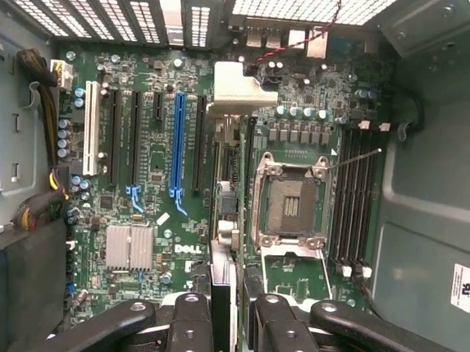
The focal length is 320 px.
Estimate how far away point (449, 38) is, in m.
0.220
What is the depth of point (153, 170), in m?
0.314
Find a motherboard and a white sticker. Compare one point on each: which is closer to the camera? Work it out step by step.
Motherboard: at (276, 184), depth ≈ 31.9 cm
White sticker: at (459, 299), depth ≈ 22.8 cm
Comparison: 22.8 < 31.9
Answer: white sticker
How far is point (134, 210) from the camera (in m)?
0.317
